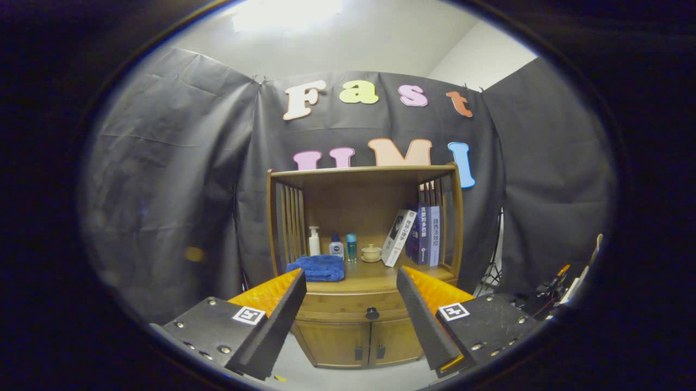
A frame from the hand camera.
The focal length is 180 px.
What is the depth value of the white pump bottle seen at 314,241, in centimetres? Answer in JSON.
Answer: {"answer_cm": 71.4}
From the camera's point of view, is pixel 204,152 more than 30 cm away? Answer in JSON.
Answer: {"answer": true}
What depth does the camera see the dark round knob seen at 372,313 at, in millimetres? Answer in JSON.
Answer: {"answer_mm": 396}
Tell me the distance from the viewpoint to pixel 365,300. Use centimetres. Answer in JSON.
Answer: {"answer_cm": 42.7}
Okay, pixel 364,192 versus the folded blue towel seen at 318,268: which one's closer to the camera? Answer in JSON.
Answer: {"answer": "folded blue towel seen at 318,268"}
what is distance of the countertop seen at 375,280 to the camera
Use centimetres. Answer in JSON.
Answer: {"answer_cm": 50.8}
